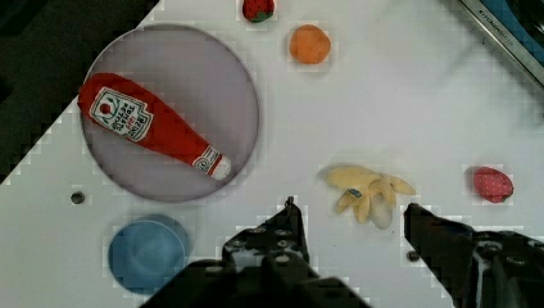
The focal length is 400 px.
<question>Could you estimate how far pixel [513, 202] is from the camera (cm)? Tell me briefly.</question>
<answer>Close to 58.7 cm.</answer>
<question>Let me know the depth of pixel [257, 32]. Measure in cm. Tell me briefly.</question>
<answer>Looks like 59.1 cm.</answer>
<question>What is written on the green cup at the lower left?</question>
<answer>The cup at the lower left is blue, not green, and no writing can be seen on it.</answer>
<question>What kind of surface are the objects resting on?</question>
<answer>A plain white tabletop.</answer>
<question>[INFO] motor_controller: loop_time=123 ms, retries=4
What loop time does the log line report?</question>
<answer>The log line reports a loop time of 123 ms.</answer>
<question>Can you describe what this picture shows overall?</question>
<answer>A white surface is seen from above, with a red bottle lying on a round greyish plate and a blue cup nearby. A bunch of yellow toy-like bananas, a small orange item and a couple of red fruit-like items are spread around. Black gripper parts reach in from the bottom edge.</answer>
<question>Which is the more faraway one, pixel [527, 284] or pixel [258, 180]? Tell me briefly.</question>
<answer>Pixel [258, 180] lies farther out.</answer>
